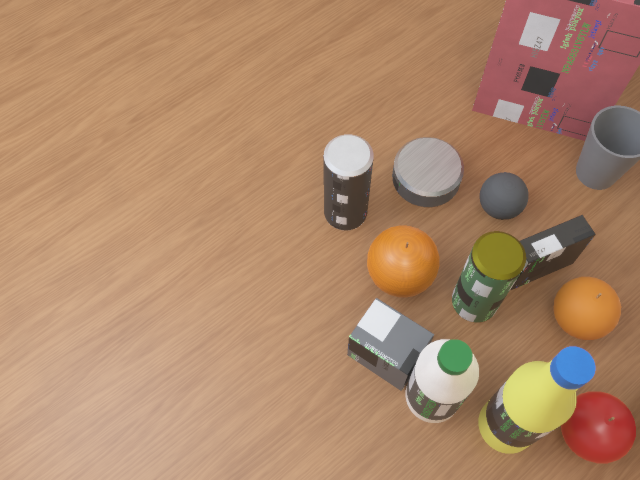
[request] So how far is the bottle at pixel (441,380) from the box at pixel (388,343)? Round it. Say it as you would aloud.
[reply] nine centimetres
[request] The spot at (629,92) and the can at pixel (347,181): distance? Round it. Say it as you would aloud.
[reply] forty-five centimetres
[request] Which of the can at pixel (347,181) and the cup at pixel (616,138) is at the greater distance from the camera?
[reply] the cup
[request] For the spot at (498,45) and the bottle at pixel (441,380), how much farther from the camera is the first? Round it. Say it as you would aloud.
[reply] seventeen centimetres
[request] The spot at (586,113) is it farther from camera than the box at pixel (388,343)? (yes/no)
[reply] yes
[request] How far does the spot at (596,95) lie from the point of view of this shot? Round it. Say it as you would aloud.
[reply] eighty-three centimetres
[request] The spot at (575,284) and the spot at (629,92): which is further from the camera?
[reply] the spot at (629,92)
